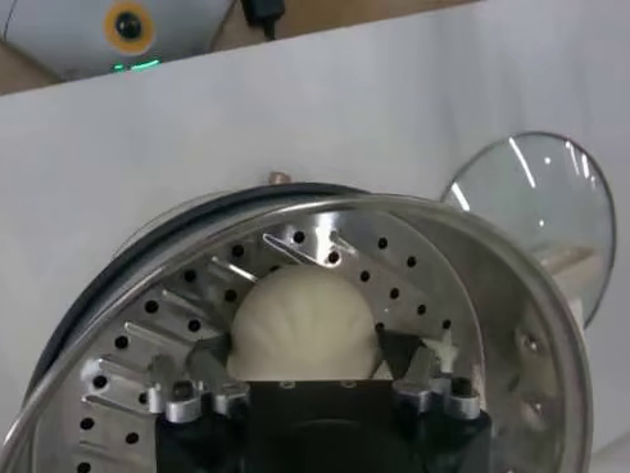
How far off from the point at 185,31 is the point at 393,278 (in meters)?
0.760

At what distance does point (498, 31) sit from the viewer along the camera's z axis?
461mm

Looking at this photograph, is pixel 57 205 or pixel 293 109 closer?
pixel 57 205

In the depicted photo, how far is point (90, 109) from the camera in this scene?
0.321 meters

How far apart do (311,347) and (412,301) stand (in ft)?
0.255

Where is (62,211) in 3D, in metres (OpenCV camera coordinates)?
(-0.197, -0.020, 0.319)

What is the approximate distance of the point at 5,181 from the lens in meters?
0.302

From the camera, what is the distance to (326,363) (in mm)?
230

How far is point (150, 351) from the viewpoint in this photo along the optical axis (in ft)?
0.697

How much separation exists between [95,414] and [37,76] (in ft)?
3.104

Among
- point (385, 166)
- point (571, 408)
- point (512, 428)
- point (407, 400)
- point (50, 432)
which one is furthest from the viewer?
point (385, 166)

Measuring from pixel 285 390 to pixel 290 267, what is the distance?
3.84 inches

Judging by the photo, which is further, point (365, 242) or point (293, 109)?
point (293, 109)

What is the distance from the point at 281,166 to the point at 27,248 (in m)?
0.216

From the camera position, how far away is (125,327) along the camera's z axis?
20.6 cm

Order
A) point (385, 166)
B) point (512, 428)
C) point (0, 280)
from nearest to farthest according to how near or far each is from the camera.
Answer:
1. point (512, 428)
2. point (0, 280)
3. point (385, 166)

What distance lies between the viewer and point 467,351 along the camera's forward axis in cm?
29.2

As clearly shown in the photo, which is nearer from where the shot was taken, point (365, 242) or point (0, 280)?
point (365, 242)

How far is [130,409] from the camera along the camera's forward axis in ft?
0.703

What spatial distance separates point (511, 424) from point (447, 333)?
68 mm

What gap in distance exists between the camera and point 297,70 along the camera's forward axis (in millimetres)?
381

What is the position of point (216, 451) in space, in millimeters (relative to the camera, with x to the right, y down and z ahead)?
(-30, 66, 127)

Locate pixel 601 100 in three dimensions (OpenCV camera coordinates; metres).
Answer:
(0.340, -0.161, 0.527)
